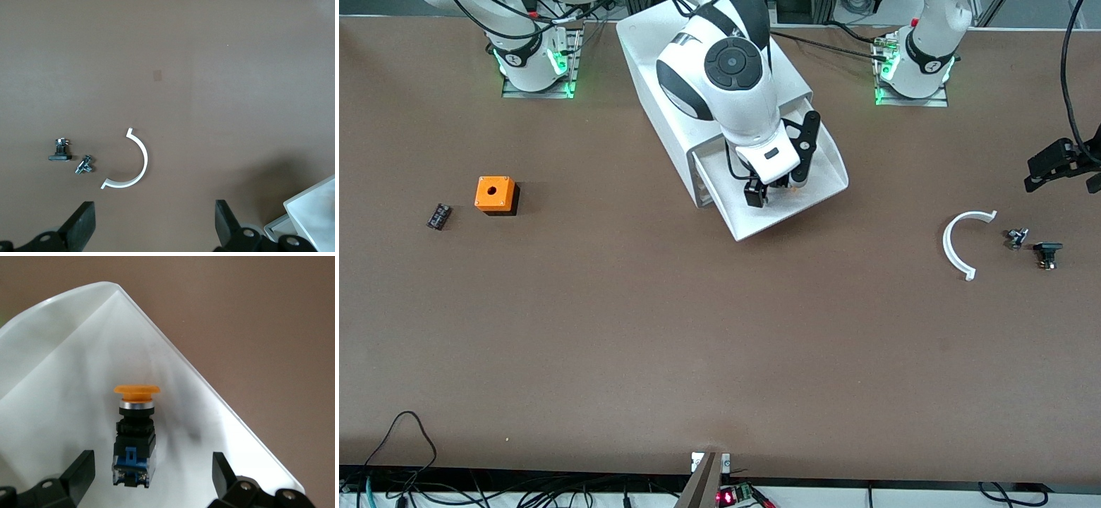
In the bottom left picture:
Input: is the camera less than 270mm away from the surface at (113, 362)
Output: Yes.
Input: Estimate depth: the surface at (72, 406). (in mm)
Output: 204
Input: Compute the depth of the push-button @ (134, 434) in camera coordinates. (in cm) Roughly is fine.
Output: 16
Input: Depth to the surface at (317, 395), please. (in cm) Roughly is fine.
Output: 37
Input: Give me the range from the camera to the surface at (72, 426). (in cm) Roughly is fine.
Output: 20
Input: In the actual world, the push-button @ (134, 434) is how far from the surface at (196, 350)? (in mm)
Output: 273
